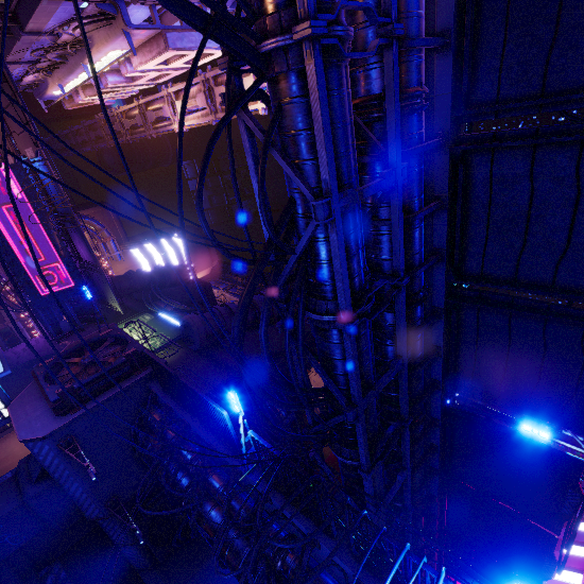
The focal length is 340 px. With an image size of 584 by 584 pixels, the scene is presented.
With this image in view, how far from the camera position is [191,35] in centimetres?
1415

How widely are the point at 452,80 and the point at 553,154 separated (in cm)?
279

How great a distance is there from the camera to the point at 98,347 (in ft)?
60.5

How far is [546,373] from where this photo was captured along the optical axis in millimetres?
9577

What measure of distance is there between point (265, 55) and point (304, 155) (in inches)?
63.0

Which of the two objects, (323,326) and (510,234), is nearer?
(323,326)

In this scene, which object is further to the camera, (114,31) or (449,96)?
(114,31)

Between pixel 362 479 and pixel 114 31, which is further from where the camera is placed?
pixel 114 31

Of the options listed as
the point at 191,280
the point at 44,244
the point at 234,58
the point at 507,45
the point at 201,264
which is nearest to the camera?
the point at 234,58

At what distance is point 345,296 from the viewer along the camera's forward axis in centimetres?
677

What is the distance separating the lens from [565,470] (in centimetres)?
1042

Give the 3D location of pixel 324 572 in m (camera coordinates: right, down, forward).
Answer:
(0.91, 7.77, 9.10)

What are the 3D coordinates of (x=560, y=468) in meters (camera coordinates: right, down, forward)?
(8.72, 5.75, 10.54)

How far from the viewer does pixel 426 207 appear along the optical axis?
28.4 ft

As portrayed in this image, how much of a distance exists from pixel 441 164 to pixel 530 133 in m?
1.91

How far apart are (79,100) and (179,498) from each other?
23577mm

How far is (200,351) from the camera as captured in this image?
86.1 ft

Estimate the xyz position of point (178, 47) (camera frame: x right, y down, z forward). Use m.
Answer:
(-4.43, -9.63, 13.90)

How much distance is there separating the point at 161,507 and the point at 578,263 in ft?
74.7

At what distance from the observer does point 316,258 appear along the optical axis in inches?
279

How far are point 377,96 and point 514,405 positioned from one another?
10.1 metres

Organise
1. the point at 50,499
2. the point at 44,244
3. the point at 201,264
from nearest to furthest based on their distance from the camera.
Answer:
the point at 50,499 < the point at 44,244 < the point at 201,264

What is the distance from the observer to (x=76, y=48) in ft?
50.1
